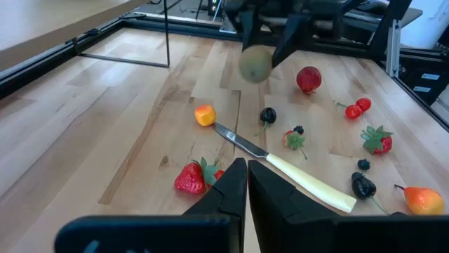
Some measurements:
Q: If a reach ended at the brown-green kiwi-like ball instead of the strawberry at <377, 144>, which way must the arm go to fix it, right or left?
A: Right.
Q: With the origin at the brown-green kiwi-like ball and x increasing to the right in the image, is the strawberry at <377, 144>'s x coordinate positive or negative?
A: Positive.
